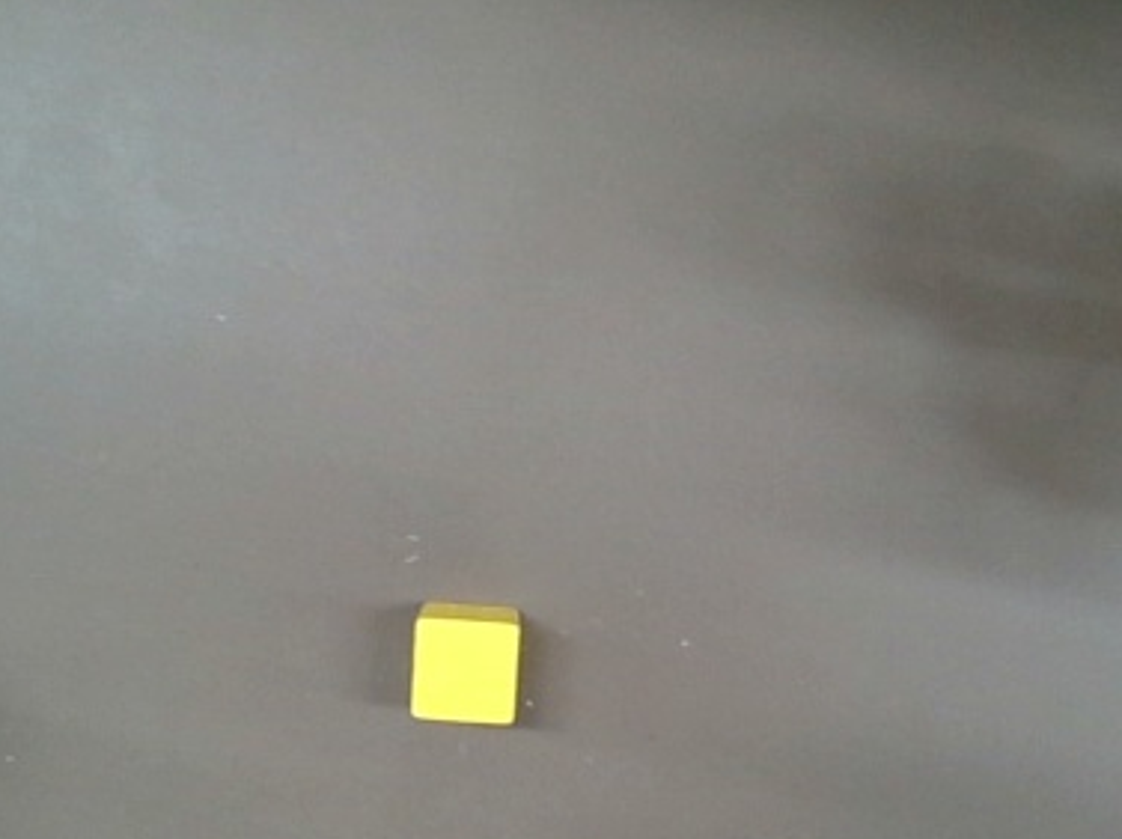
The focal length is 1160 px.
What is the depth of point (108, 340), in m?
0.598
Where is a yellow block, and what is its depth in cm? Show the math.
Pixel: (462, 647)
Edge pixels: (416, 660), (517, 667)
Size in pixels = √((517 - 416)² + (667 - 660)²) = 101 px
Actual size ≈ 4.9 cm
Depth = focal length × actual size / size in pixels = 1160 × 4.9 / 101 = 56.3 cm
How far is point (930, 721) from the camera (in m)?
0.603
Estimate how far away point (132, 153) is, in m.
0.590
